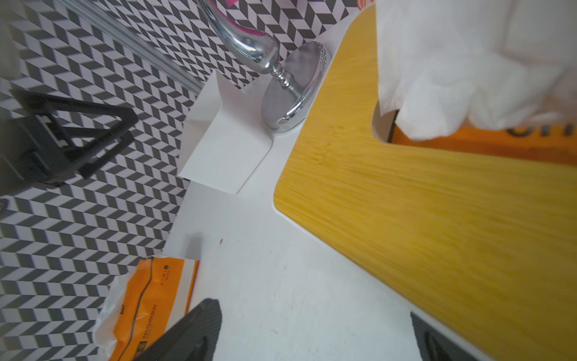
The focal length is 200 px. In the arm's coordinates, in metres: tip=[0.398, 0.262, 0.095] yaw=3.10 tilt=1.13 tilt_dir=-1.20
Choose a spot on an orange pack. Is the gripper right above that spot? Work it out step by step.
Orange pack: pixel (159, 287)
Going straight down, the gripper lands at: (377, 306)
Offset right in the picture: about -0.335 m
Offset up in the picture: about 0.025 m
Picture right, in the arm's axes = (cos(yaw), sin(yaw)) = (cos(3.10), sin(3.10)) = (-0.999, 0.042)
Picture up, in the arm's axes = (-sin(yaw), cos(yaw)) = (-0.042, -0.999)
Move = offset right * picture right + offset up * picture up = -0.335 * (-0.999, 0.042) + 0.025 * (-0.042, -0.999) = (0.334, -0.039) m
Goal = tip + move = (0.398, 0.262) + (0.334, -0.039) = (0.732, 0.223) m
Distance to move = sqrt(0.334^2 + (-0.039)^2) = 0.336 m
Lined up (within 0.02 m)? 0.336 >= 0.02, so no
